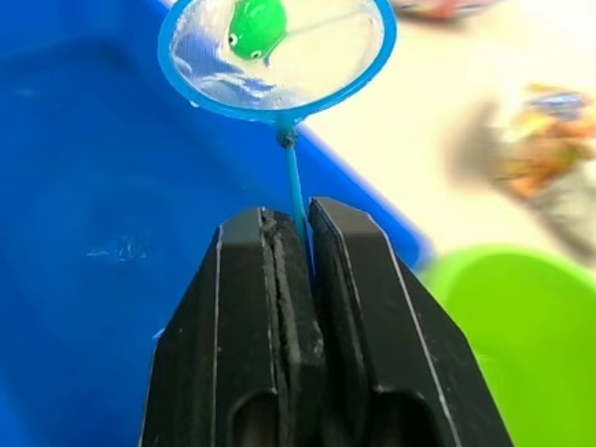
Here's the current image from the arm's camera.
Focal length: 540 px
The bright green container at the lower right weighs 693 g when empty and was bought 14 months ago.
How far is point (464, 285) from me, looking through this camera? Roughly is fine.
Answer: 0.27 meters
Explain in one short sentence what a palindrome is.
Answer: A palindrome is a word or phrase that reads the same forwards and backwards.
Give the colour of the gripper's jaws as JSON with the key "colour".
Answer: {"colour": "black"}
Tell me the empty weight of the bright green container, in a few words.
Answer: 693 g
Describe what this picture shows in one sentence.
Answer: A black gripper holds a small blue-rimmed net with a green toy in it, above a blue container and beside a bright green one, with blurry items on a pale surface.
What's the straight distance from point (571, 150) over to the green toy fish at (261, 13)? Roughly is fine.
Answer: 0.31 meters
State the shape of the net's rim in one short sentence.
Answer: The net's rim is a round hoop that looks oval from this angle.
